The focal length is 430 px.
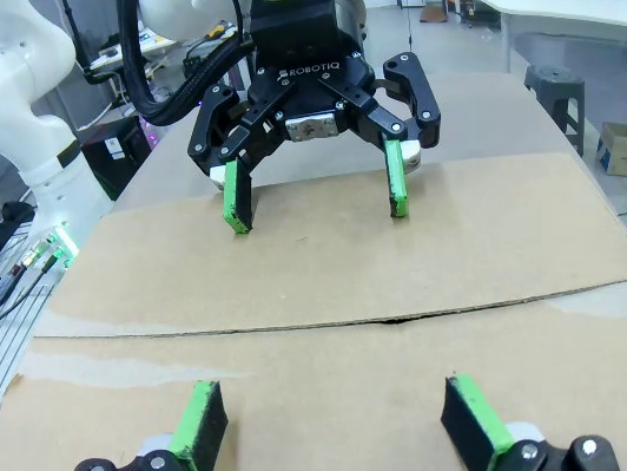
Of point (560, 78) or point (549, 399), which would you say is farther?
point (560, 78)

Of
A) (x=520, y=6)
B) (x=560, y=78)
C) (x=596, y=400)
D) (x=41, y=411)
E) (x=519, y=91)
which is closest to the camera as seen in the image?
(x=596, y=400)

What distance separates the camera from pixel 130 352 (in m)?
0.20

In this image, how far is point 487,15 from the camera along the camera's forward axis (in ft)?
12.09

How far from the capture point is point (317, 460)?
13.4 centimetres

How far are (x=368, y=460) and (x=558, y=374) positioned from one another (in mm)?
81

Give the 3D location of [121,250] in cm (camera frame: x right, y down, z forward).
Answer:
(-12.7, 0.9, 26.4)

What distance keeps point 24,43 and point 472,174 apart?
24.35 inches

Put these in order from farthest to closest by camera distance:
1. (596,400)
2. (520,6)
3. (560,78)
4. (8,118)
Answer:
(560,78) → (520,6) → (8,118) → (596,400)

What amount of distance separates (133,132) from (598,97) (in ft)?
8.48

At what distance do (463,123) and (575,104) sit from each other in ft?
5.43

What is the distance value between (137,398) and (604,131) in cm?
195.1

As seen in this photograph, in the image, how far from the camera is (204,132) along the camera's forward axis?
25.4 centimetres

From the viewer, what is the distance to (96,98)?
11.251 feet

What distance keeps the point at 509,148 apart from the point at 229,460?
45.5cm

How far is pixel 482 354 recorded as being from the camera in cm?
15.9

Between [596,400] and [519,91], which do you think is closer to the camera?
[596,400]

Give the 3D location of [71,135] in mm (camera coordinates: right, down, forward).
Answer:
(-377, -162, 580)

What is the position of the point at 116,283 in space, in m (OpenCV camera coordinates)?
(-0.120, 0.028, 0.238)

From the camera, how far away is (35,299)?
61.8 centimetres

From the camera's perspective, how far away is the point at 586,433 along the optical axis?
0.12m

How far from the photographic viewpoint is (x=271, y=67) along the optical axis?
256 millimetres

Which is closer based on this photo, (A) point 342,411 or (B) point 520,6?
(A) point 342,411
